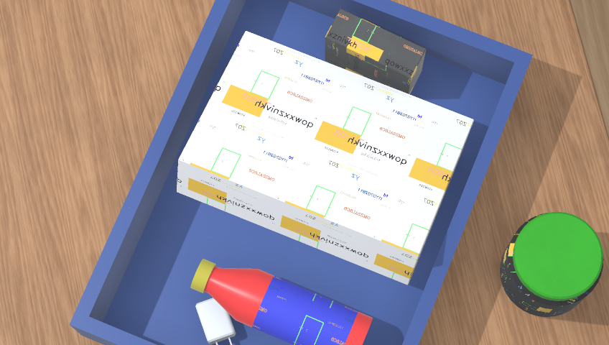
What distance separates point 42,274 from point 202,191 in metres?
0.187

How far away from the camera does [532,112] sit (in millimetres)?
1506

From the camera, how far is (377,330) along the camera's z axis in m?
1.454

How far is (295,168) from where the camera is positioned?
1.396 metres

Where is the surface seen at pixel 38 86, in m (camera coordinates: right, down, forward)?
(-0.265, -0.086, 1.519)

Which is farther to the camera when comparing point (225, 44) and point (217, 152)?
point (225, 44)

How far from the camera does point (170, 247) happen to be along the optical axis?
1476 millimetres

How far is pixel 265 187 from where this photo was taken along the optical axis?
54.44 inches

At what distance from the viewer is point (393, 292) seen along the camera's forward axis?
1462 mm

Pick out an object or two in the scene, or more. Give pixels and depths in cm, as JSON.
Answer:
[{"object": "plug", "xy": [215, 321], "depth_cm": 143.7}, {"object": "bottle", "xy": [281, 307], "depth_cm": 140.2}]

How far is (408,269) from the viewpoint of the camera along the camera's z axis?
139.2 centimetres

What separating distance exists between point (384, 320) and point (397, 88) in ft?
0.741

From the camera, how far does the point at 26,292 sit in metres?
1.470

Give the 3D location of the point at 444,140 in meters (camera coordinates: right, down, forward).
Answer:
(0.131, -0.030, 1.428)

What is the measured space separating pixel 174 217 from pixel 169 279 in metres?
0.061

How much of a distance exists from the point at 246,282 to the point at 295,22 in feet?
0.924

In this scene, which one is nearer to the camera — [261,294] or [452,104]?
[261,294]
